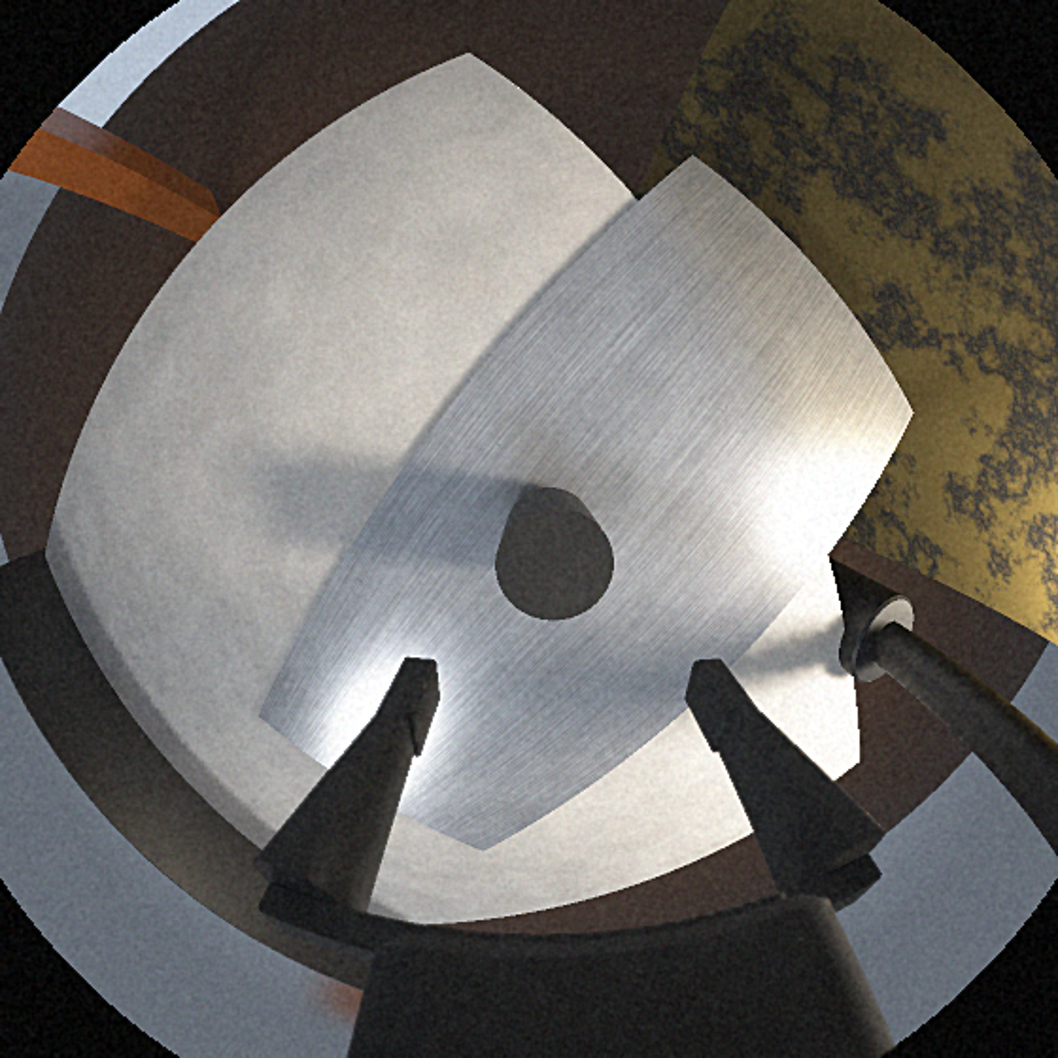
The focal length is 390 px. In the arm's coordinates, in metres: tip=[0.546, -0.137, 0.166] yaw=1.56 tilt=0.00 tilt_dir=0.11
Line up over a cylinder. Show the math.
Cylinder: at (552, 556)
Spot straight below the gripper: (553, 575)
Error right in the image: about -0.001 m
Error up in the image: about 0.009 m
Image right, in the arm's axes = (cos(yaw), sin(yaw)) = (cos(1.56), sin(1.56)) = (0.011, 1.000)
Image up, in the arm's axes = (-sin(yaw), cos(yaw)) = (-1.000, 0.011)
Move = error right * image right + error up * image up = -0.001 * (0.011, 1.000) + 0.009 * (-1.000, 0.011) = (-0.009, -0.001) m
New position = tip + move = (0.546, -0.137) + (-0.009, -0.001) = (0.537, -0.138) m
Length of the move = sqrt((-0.009)^2 + (-0.001)^2) = 0.009 m
Lined up already (within 0.02 m)? 0.009 < 0.02, so yes
